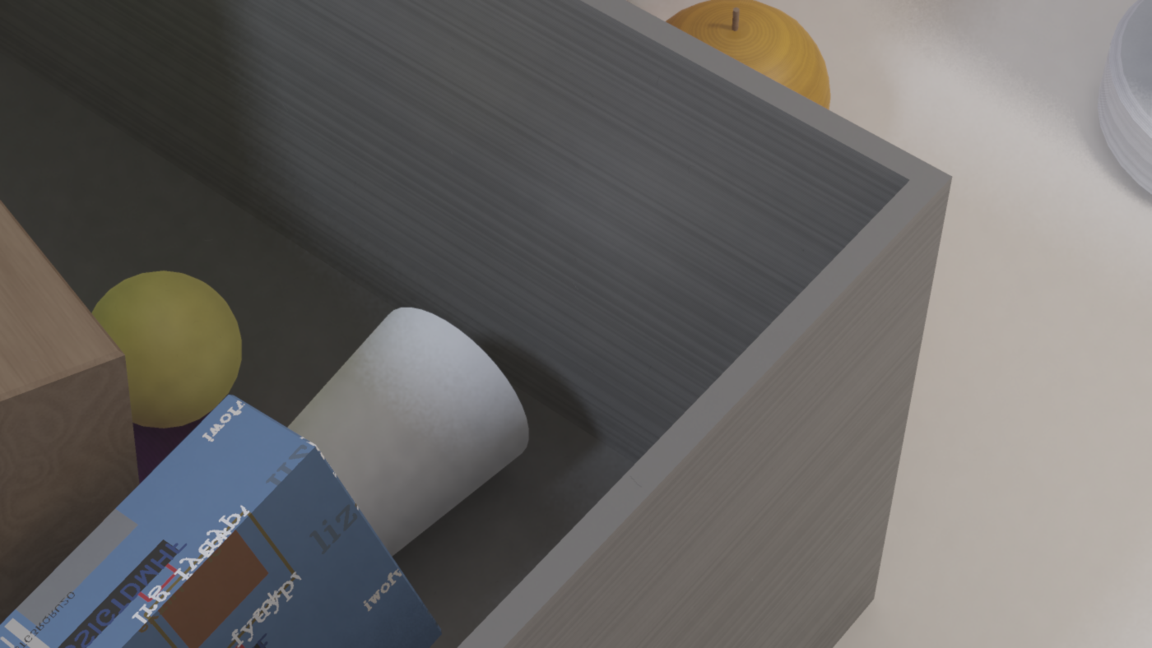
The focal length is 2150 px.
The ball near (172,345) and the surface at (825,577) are 24.0 cm apart.
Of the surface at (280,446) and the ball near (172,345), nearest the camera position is the surface at (280,446).
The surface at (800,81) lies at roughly 84.4 cm from the camera.
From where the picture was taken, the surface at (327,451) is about 72.8 cm away.
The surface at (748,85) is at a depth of 62.0 cm.
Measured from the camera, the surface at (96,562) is 54.8 cm away.
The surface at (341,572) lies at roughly 57.3 cm from the camera.
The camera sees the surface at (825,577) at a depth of 70.1 cm.
